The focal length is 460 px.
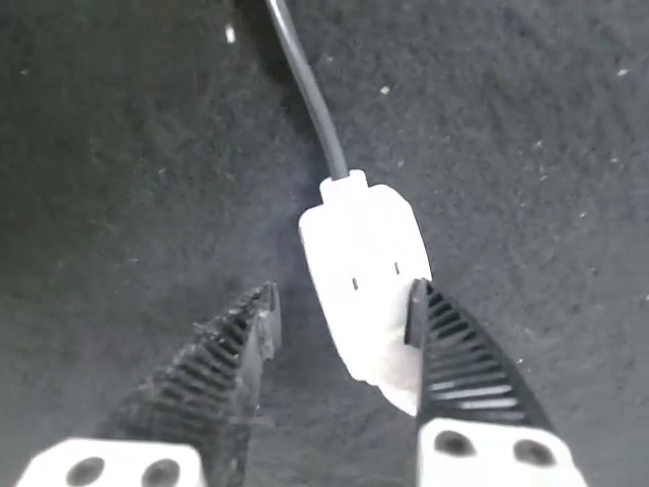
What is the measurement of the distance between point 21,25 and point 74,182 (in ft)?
0.125

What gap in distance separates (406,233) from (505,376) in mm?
42

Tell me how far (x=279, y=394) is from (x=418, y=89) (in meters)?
0.108

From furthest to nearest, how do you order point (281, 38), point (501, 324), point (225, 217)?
point (501, 324)
point (225, 217)
point (281, 38)

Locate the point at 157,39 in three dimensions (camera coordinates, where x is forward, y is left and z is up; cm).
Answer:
(10.9, 3.8, 4.7)

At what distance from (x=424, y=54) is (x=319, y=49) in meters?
0.026

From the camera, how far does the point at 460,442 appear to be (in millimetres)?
77

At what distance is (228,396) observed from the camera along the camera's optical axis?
89 mm

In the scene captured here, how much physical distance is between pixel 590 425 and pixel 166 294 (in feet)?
0.539

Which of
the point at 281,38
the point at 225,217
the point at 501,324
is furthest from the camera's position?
the point at 501,324

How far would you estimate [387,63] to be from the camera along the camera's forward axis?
0.114 metres

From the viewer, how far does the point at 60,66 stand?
0.111m

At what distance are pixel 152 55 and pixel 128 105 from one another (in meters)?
0.014

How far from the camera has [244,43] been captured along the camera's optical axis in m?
0.111

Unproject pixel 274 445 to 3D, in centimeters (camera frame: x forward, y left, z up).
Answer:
(16.9, 1.6, -7.7)

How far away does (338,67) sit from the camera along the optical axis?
0.374 ft

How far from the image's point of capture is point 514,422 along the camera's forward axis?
7.9 centimetres

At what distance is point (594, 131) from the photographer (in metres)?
0.125

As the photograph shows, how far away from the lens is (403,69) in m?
0.115

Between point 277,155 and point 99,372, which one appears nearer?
point 277,155

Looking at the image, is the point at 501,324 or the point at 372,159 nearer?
the point at 372,159

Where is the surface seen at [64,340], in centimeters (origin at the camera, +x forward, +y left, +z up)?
(14.3, 7.9, -3.2)

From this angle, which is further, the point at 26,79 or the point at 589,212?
the point at 589,212
